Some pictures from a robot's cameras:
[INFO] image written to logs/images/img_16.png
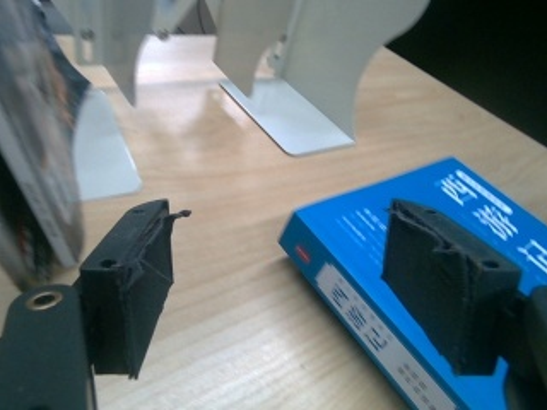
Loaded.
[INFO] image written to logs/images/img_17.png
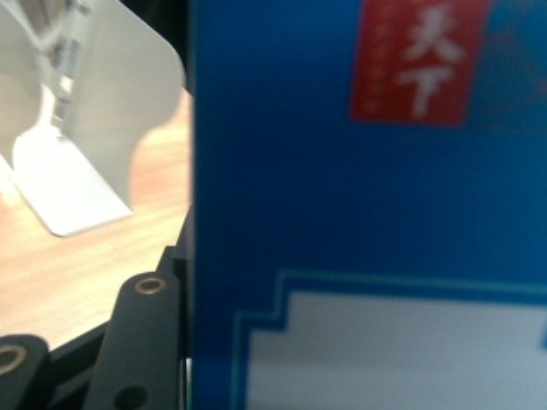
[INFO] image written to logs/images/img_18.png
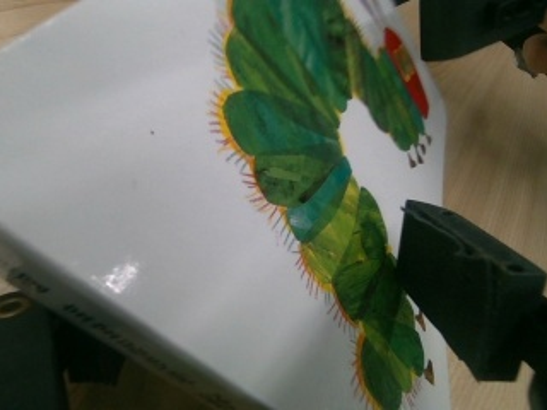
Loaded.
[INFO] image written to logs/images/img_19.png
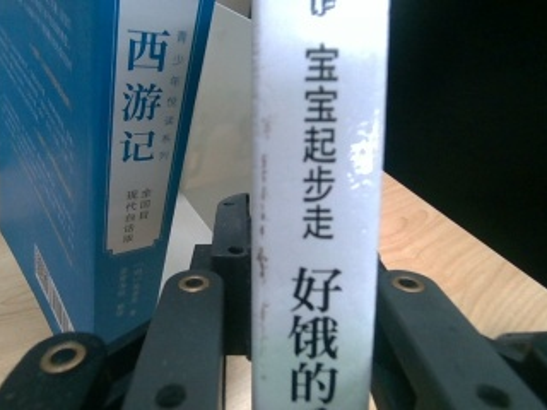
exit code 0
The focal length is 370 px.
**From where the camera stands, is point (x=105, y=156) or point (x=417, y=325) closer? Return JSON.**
{"result": "point (x=417, y=325)"}

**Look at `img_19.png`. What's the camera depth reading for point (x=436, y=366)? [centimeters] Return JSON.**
{"result_cm": 5.5}

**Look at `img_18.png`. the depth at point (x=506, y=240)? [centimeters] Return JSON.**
{"result_cm": 19.9}

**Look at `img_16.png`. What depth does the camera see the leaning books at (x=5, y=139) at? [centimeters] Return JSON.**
{"result_cm": 12.4}

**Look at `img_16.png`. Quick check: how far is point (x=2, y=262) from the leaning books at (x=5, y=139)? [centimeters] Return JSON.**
{"result_cm": 4.8}

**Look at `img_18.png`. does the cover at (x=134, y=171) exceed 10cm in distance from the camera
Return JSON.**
{"result": false}

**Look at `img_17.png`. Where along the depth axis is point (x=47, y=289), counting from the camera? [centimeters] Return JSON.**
{"result_cm": 27.7}

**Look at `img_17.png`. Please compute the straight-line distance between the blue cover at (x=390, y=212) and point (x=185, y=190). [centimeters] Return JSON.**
{"result_cm": 42.8}

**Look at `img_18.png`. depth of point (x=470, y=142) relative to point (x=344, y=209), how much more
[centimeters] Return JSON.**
{"result_cm": 15.3}

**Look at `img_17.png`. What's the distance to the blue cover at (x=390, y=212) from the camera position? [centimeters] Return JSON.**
{"result_cm": 5.2}

